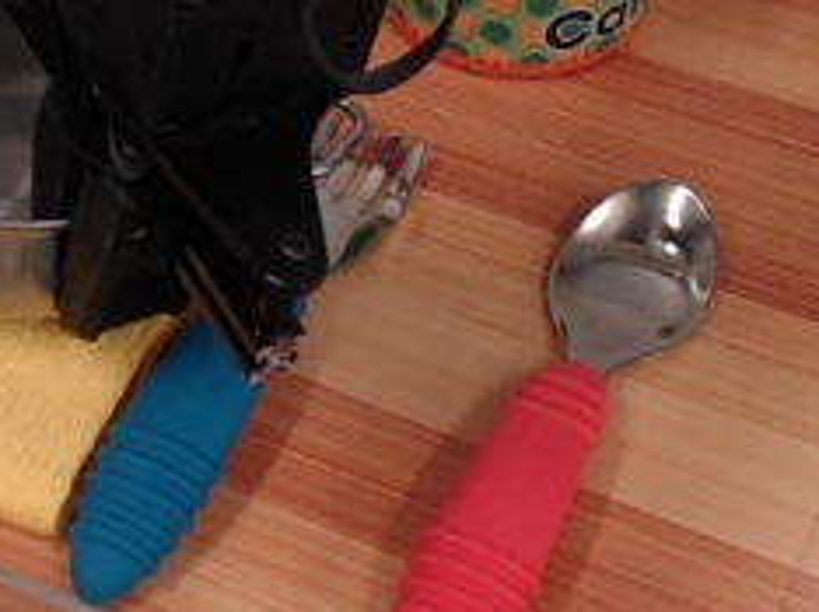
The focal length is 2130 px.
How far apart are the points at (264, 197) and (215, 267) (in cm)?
1.9
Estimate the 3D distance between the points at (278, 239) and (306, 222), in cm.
0.7
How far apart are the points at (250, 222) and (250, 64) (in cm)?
2.8
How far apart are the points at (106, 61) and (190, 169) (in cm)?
2.7
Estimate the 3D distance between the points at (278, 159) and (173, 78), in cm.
2.6
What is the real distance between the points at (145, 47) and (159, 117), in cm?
1.3
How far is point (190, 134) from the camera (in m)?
0.376
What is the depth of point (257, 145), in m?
0.377
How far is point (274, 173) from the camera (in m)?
0.374
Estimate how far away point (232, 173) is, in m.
0.372
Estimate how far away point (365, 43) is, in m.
0.386
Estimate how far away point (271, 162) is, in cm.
37.5
